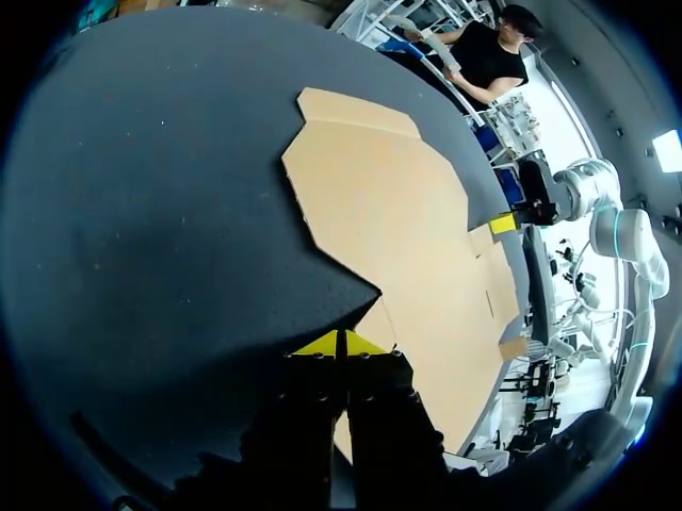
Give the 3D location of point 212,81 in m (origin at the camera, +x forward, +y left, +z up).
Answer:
(0.110, 0.097, 0.126)

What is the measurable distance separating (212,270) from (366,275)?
8.9 centimetres

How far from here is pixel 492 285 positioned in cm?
27.6

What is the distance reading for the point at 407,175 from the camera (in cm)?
20.7

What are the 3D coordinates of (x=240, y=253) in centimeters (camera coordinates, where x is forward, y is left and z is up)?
(10.0, 4.9, -0.2)

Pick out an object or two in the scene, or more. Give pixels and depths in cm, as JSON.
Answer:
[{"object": "cardboard", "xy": [405, 213], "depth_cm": 18.4}]

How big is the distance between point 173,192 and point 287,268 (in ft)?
0.238

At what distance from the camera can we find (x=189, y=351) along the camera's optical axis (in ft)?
0.240

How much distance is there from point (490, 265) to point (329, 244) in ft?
0.923

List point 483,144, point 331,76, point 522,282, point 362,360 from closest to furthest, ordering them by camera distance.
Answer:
1. point 362,360
2. point 331,76
3. point 522,282
4. point 483,144

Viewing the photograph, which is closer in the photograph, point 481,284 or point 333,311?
point 333,311

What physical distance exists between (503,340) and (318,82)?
1.423 feet

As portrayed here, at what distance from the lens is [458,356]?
182 mm

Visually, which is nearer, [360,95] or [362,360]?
[362,360]

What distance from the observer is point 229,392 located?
0.253 feet

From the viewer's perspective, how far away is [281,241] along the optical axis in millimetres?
115

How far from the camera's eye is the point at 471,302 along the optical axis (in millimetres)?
220

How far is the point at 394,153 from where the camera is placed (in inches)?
8.09
